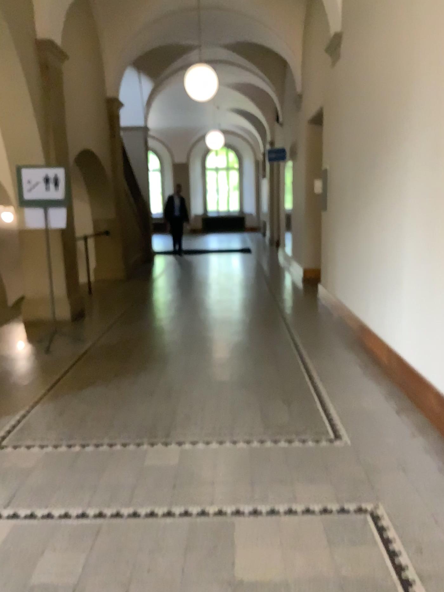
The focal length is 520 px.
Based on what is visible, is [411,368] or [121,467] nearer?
[121,467]

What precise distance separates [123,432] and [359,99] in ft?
12.3

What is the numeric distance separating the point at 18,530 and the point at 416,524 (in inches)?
71.4

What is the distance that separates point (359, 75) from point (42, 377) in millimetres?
4048

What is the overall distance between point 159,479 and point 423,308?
2069 millimetres

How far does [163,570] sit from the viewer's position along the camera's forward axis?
6.84 feet

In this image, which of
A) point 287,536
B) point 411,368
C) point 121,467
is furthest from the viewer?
point 411,368

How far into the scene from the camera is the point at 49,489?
8.87 feet

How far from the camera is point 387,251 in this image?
420 centimetres

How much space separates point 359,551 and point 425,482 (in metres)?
0.75

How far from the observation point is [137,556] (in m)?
2.17

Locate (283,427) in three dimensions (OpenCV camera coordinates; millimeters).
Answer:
(403, 871, 3426)

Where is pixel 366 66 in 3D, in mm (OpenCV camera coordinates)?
(1315, -2097, 4700)

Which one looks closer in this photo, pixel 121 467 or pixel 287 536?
pixel 287 536

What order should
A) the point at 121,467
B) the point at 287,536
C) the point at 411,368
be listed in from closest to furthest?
the point at 287,536, the point at 121,467, the point at 411,368

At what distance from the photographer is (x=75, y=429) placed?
3431 millimetres

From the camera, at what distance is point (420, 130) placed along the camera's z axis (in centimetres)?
343

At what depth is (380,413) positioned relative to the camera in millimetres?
3650

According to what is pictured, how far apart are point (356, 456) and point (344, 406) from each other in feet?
2.52

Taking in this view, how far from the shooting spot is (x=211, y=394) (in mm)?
4052

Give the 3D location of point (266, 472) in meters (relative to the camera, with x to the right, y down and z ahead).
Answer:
(0.24, 0.97, 2.84)

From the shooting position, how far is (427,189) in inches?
132
